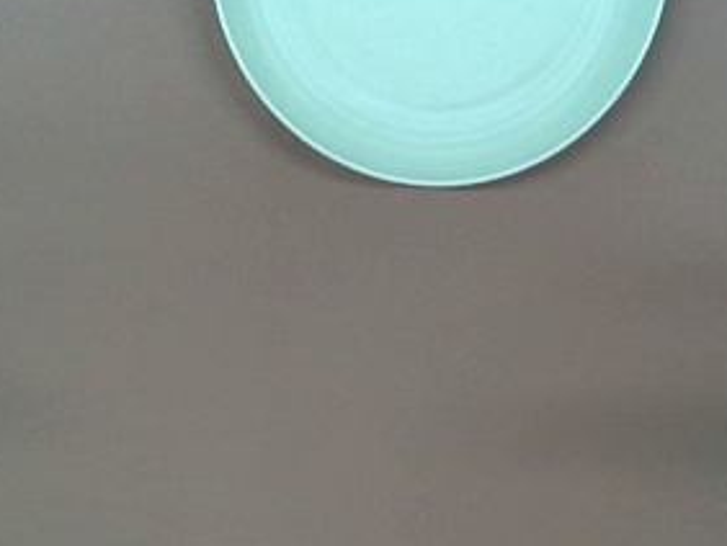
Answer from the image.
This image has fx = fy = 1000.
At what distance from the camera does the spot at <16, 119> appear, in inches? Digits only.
21.6
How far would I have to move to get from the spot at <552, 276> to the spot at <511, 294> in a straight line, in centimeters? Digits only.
2.5
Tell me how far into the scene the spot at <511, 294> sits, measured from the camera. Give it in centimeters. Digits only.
55.7
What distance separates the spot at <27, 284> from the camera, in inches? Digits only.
22.5
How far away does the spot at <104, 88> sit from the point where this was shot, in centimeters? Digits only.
54.1
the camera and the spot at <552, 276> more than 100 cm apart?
no
